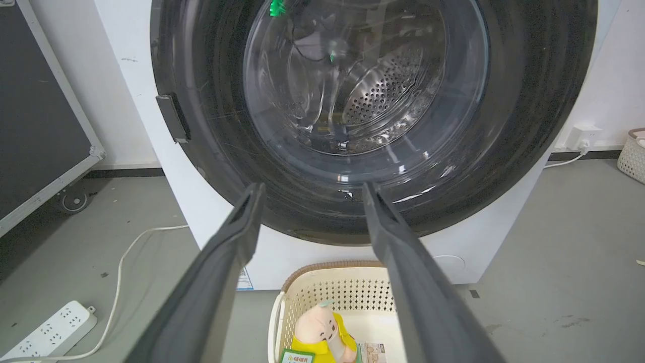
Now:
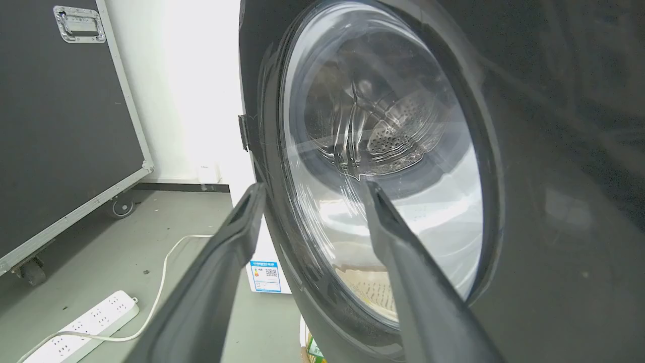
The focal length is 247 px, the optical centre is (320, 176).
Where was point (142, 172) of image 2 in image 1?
[91, 160]
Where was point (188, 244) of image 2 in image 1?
[151, 239]
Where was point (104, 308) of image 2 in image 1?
[56, 322]
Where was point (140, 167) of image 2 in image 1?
[87, 155]
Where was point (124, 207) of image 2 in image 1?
[76, 201]
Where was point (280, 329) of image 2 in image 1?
[255, 332]
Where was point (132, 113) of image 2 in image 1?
[66, 91]
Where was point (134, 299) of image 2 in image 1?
[90, 309]
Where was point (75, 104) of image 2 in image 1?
out of view
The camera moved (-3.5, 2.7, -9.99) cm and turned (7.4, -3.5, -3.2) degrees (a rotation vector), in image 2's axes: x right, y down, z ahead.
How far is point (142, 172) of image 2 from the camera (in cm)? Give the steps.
In image 1: (91, 160)
Lens distortion: too large to triangulate
Depth by eye ≈ 104.4 cm
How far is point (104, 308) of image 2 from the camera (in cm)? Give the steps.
In image 1: (56, 322)
Lens distortion: too large to triangulate
Depth by eye ≈ 62.2 cm
